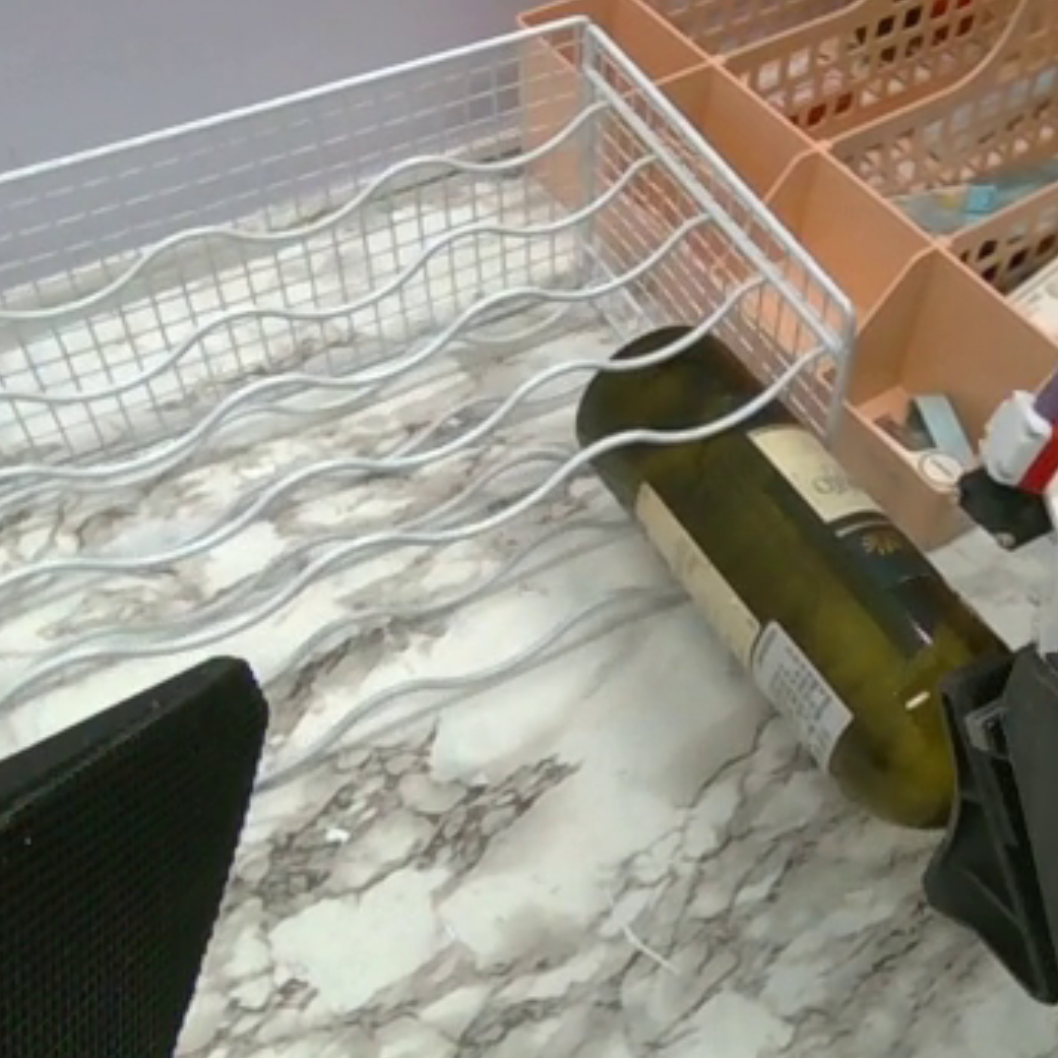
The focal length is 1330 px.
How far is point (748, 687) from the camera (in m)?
0.535
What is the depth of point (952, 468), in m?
0.575
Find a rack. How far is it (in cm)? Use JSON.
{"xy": [16, 416], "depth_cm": 59.0}
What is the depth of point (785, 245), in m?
0.492
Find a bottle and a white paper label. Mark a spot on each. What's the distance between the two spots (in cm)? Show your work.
Bottle: pixel (843, 623), depth: about 43.2 cm
White paper label: pixel (788, 681), depth: about 44.4 cm
Offset in the image plane: about 2.7 cm
Depth offset = 44.4 - 43.2 = 1.2 cm
Distance = sqrt(offset in the image plane^2 + depth offset^2) = sqrt(2.7^2 + 1.2^2) = 3.0 cm
